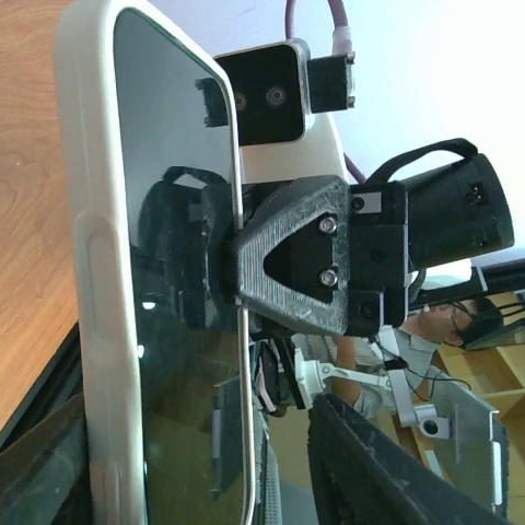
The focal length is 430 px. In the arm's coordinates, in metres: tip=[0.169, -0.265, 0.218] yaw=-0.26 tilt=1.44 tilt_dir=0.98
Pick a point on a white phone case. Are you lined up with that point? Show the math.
White phone case: at (85, 76)
Going straight down, the gripper lands at: (187, 423)
Gap right in the image ≈ -0.065 m
Gap up in the image ≈ 0.038 m
Image right, in the arm's axes = (cos(yaw), sin(yaw)) = (cos(-0.26), sin(-0.26)) = (0.966, -0.257)
Image up, in the arm's axes = (-sin(yaw), cos(yaw)) = (0.257, 0.966)
Move = gap right · image right + gap up · image up = -0.065 · (0.966, -0.257) + 0.038 · (0.257, 0.966) = (-0.053, 0.053) m
Goal = tip + move = (0.169, -0.265) + (-0.053, 0.053) = (0.116, -0.212) m
Distance to move = √((-0.053)² + 0.053²) = 0.075 m
Lined up (within 0.02 m)? 0.075 ≥ 0.02, so no
